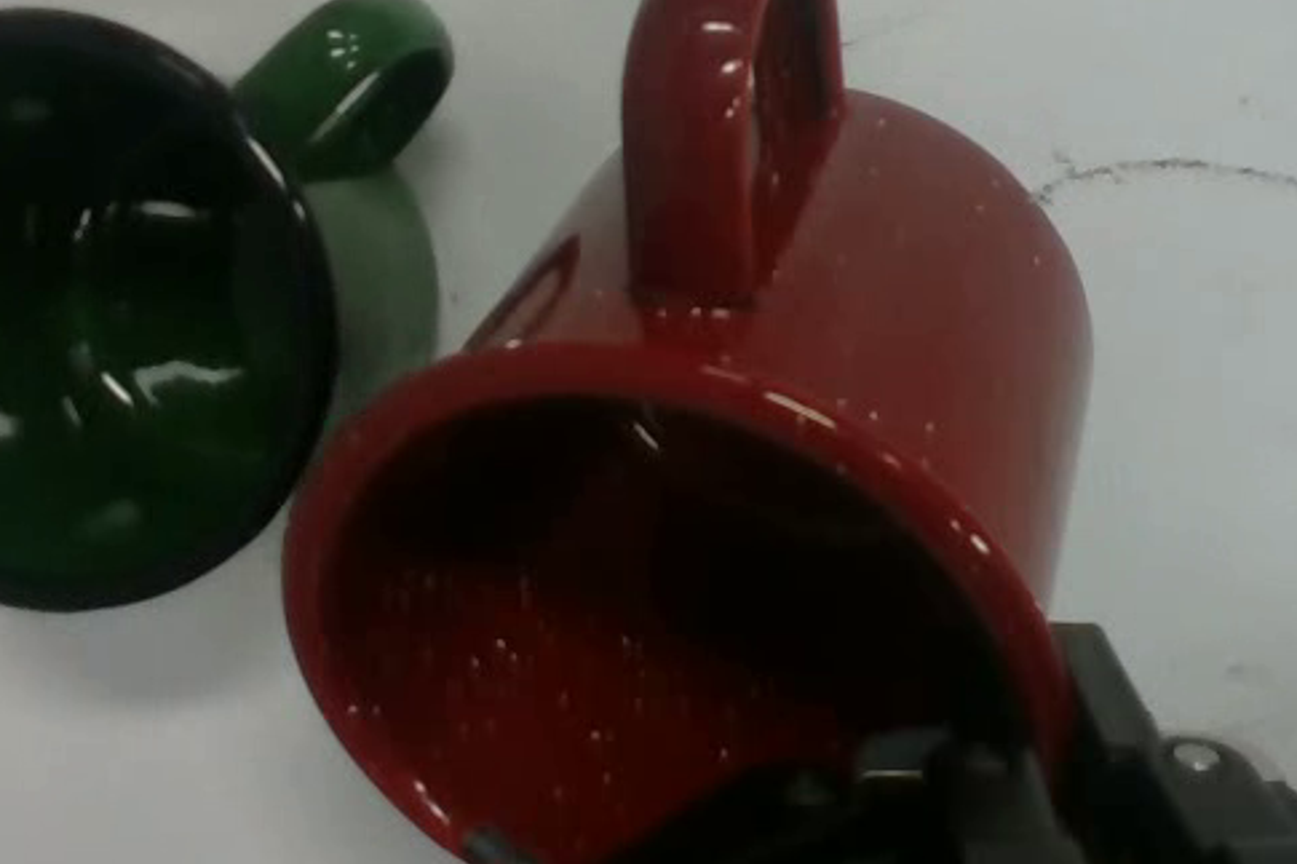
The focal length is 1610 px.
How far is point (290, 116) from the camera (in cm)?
26.2
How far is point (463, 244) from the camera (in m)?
0.323
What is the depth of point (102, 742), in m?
0.347
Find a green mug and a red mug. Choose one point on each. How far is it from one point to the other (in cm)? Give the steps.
Green mug: pixel (129, 306), depth ~ 32.6 cm
Red mug: pixel (718, 512), depth ~ 23.1 cm
Offset in the image plane ~ 12.5 cm
Depth offset = 32.6 - 23.1 = 9.5 cm
Total distance = sqrt(offset in the image plane**2 + depth offset**2) = sqrt(12.5**2 + 9.5**2) = 15.7 cm
